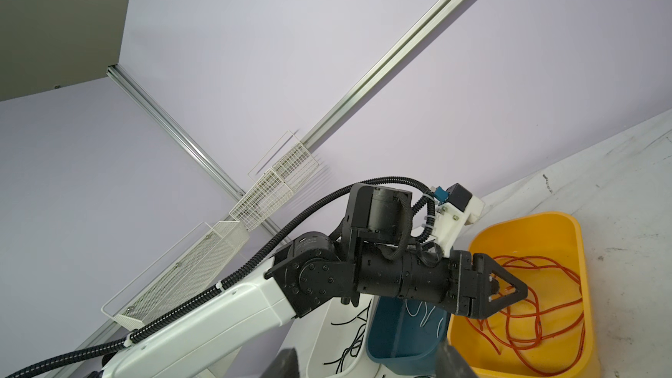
Question: If someone blew on the yellow bin near [546, 234] from the side facing away from the middle of the photo, which way would it drift in the image, right or left?
Answer: left

Question: With columns numbered from the right edge, is the column shift that would bring the yellow bin near [546, 234] to the centre negative or positive?
Answer: positive

